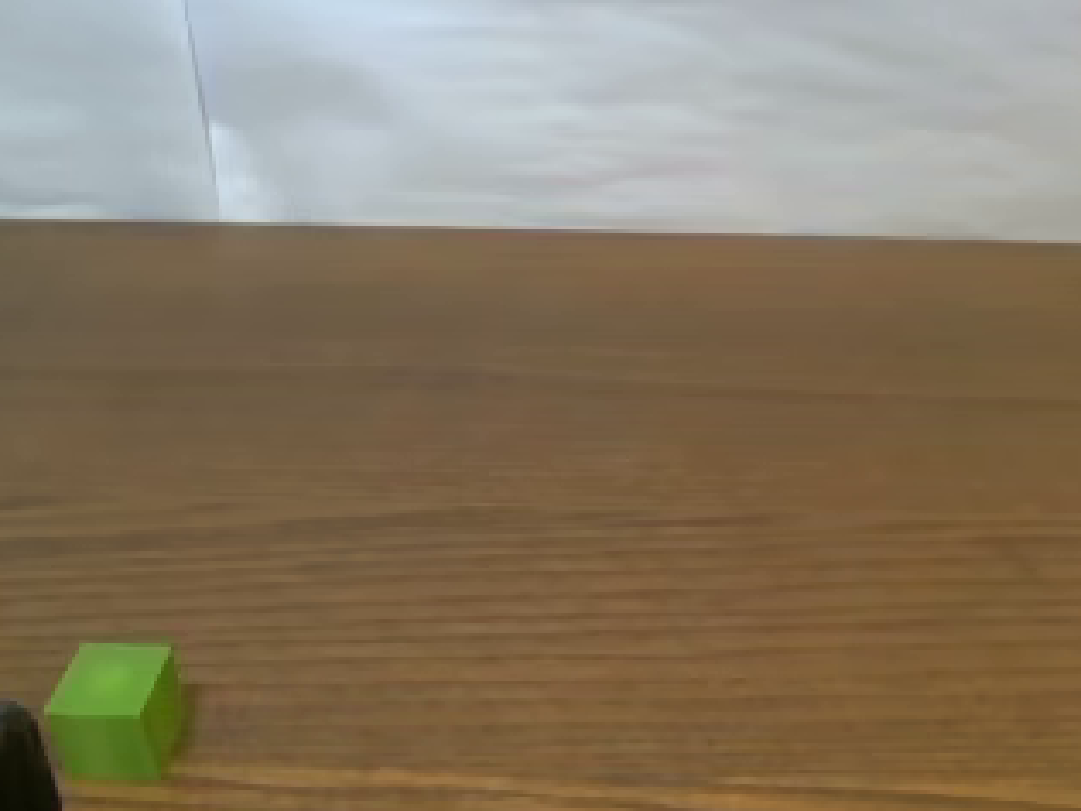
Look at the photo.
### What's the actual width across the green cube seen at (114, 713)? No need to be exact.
4 centimeters

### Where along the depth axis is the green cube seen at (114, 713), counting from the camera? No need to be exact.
30 centimeters

